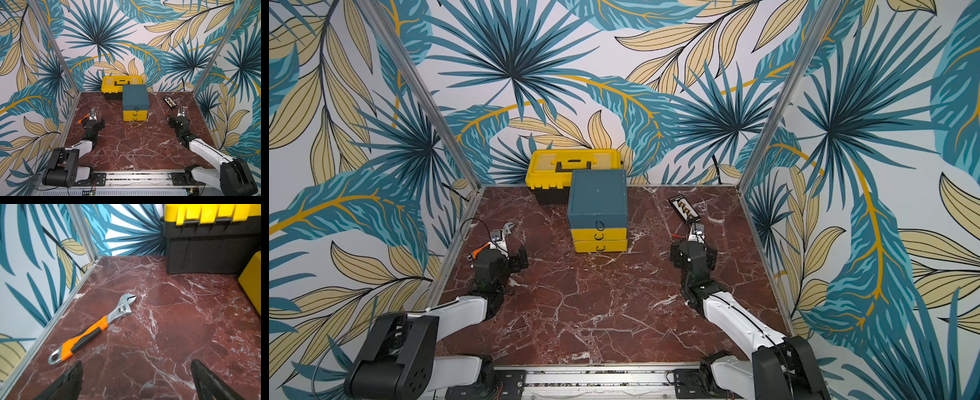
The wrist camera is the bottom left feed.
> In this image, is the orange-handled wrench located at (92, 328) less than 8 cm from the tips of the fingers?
no
